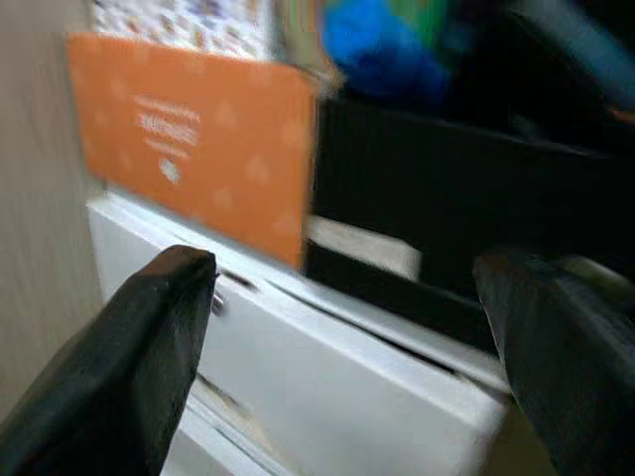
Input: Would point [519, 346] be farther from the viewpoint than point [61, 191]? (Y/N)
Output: N
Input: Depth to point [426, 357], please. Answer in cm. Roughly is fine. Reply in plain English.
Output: Along the camera's viewing axis, point [426, 357] is 27cm out.
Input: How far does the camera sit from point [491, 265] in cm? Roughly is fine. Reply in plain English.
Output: Relative to the camera, point [491, 265] sits at a depth of 9cm.
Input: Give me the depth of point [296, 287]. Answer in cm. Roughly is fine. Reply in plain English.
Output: The estimated depth of point [296, 287] from the camera is 32cm.
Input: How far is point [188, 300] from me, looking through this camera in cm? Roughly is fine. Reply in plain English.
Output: In camera coordinates, point [188, 300] has a depth of 8cm.
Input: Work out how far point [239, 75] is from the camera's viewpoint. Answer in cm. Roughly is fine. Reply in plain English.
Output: Point [239, 75] is at a depth of 26cm.
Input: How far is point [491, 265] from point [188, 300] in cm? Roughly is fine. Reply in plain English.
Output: distance from point [491, 265] to point [188, 300] is roughly 7cm
